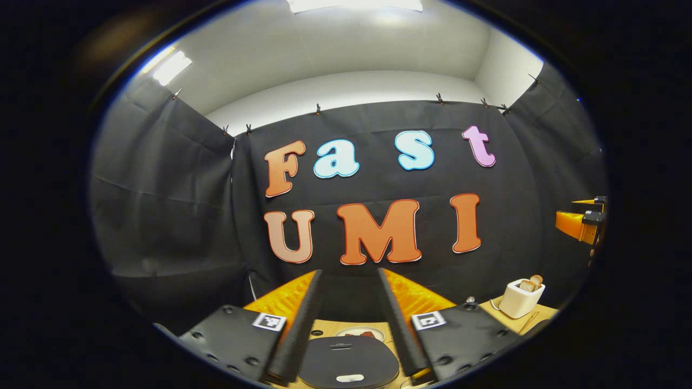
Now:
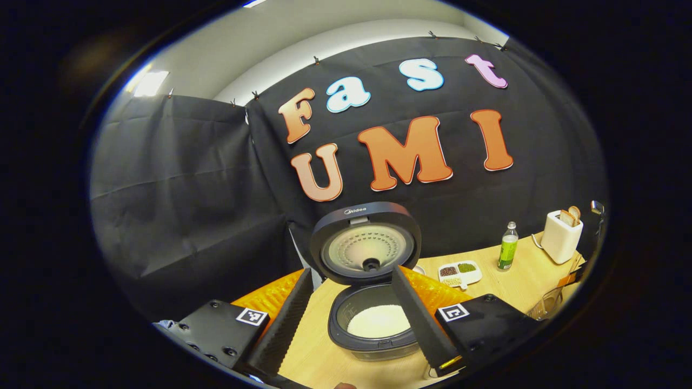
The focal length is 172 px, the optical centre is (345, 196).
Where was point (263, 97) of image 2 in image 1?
[255, 134]
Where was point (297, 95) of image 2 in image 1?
[288, 146]
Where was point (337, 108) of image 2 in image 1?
[323, 174]
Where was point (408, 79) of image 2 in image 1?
[401, 154]
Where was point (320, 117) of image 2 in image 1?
[305, 178]
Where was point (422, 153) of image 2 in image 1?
[396, 236]
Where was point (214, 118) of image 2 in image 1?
[203, 141]
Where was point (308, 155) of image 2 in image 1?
[283, 215]
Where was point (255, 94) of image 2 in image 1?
[248, 127]
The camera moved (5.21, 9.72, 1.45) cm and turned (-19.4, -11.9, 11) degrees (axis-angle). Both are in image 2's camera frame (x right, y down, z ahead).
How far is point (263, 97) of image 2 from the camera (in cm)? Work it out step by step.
In image 1: (255, 134)
Lens distortion: too large to triangulate
Depth: about 94.7 cm
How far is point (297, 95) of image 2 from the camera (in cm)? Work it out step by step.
In image 1: (288, 146)
Lens distortion: too large to triangulate
Depth: about 84.7 cm
